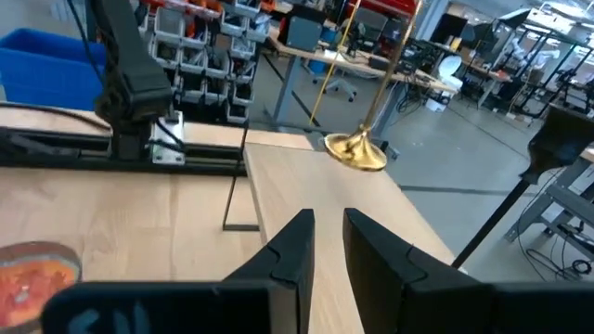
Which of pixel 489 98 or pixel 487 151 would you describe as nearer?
pixel 487 151

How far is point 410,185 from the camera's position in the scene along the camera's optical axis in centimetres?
254.1

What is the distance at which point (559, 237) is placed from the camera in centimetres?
255.8

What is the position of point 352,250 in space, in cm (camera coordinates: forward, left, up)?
(9.0, -1.6, -2.5)

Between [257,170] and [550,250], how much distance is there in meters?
2.975

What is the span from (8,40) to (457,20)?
501.9 centimetres

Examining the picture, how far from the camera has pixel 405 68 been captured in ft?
8.244

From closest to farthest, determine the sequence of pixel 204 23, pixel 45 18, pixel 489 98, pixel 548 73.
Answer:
1. pixel 204 23
2. pixel 45 18
3. pixel 548 73
4. pixel 489 98

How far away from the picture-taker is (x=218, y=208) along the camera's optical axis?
0.465m

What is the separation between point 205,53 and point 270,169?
1.813 meters

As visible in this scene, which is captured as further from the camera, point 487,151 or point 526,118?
point 526,118

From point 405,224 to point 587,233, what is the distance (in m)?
2.933

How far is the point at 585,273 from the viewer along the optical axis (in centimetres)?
222.9

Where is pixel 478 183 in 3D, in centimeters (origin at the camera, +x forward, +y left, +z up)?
(298.7, -181.9, -15.6)

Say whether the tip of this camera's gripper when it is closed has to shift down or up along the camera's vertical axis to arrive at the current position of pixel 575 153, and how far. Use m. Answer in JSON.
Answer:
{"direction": "up", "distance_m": 0.026}

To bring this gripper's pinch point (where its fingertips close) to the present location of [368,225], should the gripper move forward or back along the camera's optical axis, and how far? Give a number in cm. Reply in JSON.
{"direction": "back", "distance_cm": 2.1}

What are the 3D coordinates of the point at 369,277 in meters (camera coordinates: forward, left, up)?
(0.077, -0.019, -0.029)

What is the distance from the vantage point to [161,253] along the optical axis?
370 millimetres

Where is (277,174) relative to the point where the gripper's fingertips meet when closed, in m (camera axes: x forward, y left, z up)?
(0.223, 0.034, 0.011)

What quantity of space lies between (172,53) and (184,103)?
32.7cm

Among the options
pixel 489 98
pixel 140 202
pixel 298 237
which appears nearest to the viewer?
pixel 298 237

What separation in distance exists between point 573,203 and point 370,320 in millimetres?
2658

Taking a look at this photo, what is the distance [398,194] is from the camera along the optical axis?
0.376 meters

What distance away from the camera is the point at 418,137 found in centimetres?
357.1

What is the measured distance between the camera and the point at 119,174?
459mm

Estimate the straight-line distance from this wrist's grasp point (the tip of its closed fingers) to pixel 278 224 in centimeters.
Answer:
16.1

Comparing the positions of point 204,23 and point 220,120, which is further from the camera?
point 220,120
